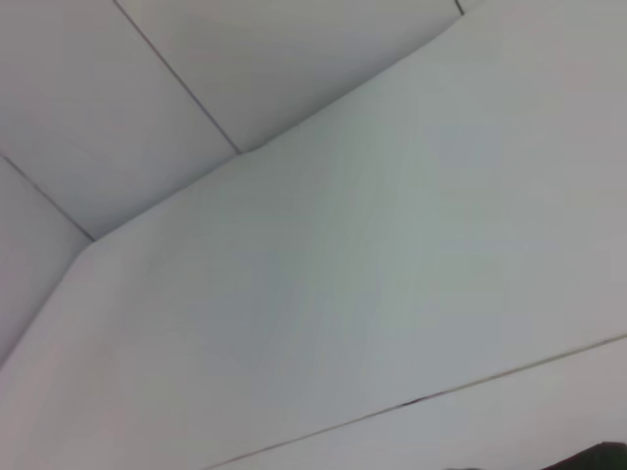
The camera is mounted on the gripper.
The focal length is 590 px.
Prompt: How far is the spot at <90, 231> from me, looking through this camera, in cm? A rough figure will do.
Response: 112

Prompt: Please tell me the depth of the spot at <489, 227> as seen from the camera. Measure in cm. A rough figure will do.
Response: 43

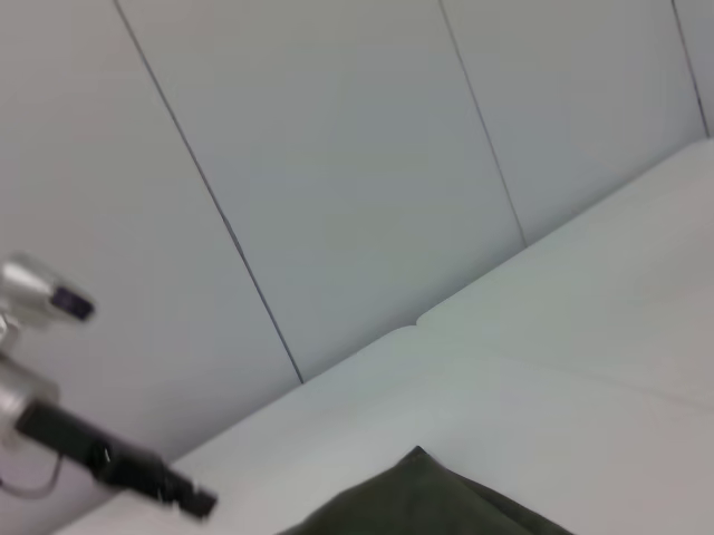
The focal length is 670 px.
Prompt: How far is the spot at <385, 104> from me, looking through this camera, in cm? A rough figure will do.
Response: 87

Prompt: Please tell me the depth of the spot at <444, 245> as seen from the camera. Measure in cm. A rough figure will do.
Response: 93

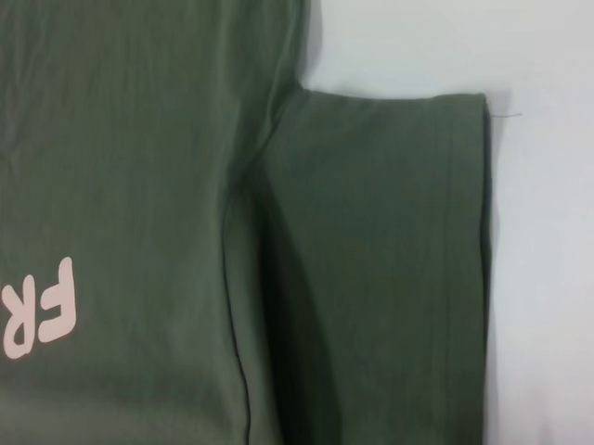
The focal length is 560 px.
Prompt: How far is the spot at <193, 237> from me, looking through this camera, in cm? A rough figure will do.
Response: 29

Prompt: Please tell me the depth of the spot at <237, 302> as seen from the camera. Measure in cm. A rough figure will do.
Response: 24

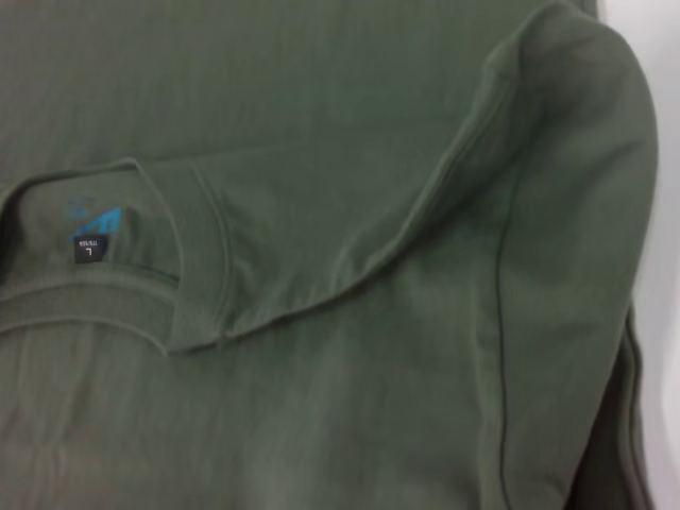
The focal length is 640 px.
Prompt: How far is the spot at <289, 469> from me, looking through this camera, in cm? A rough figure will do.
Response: 25

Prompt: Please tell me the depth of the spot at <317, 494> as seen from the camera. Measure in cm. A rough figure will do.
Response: 24

